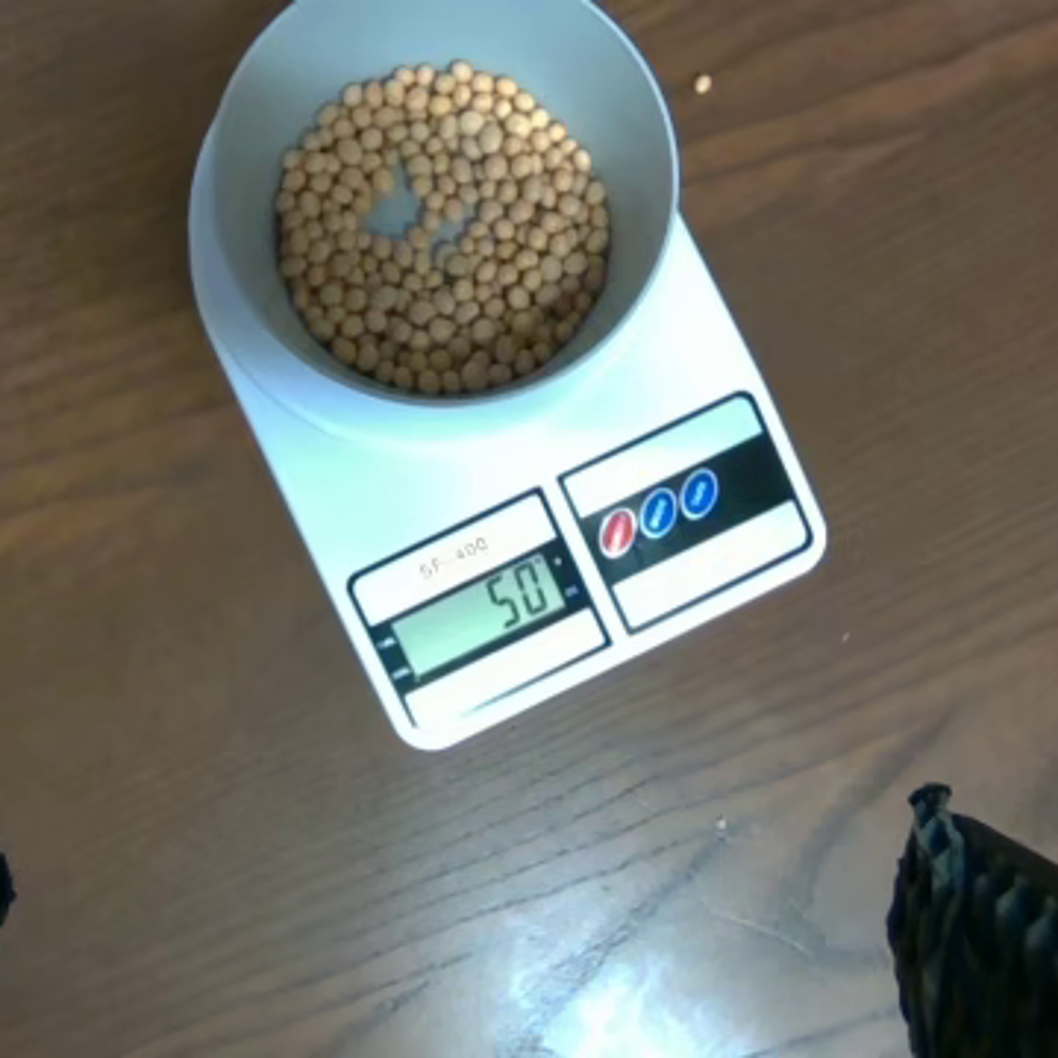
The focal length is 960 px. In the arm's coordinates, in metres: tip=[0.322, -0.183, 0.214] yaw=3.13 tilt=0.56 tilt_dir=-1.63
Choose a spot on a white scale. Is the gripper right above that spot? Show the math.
White scale: at (539, 524)
Where the gripper would land: (435, 706)
Gap right in the image ≈ 0.031 m
Gap up in the image ≈ 0.056 m
Image right, in the arm's axes = (cos(yaw), sin(yaw)) = (cos(3.13), sin(3.13)) = (-1.000, 0.012)
Image up, in the arm's axes = (-sin(yaw), cos(yaw)) = (-0.012, -1.000)
Move = gap right × image right + gap up × image up = 0.031 × (-1.000, 0.012) + 0.056 × (-0.012, -1.000) = (-0.032, -0.056) m
Goal = tip + move = (0.322, -0.183) + (-0.032, -0.056) = (0.290, -0.239) m
Distance to move = √((-0.032)² + (-0.056)²) = 0.064 m
Lined up (within 0.02 m)? 0.064 ≥ 0.02, so no
